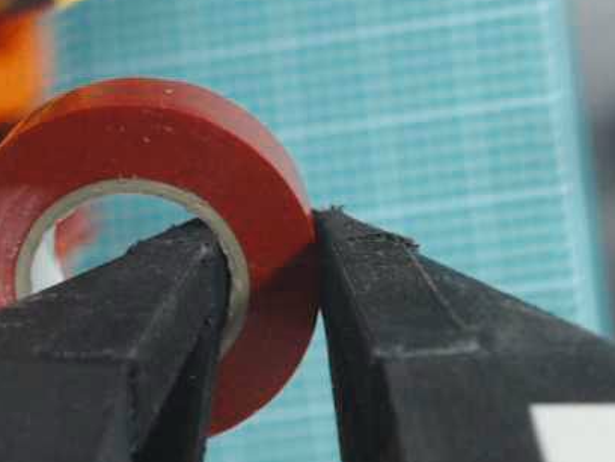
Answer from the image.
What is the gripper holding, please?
A roll of red tape
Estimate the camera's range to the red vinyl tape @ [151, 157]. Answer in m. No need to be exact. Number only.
0.14
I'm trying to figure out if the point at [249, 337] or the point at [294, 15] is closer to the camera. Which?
point at [249, 337]
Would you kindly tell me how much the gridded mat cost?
I'm sorry, but the photo doesn't show what the mat cost.
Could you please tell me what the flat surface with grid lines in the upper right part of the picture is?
A teal cutting mat
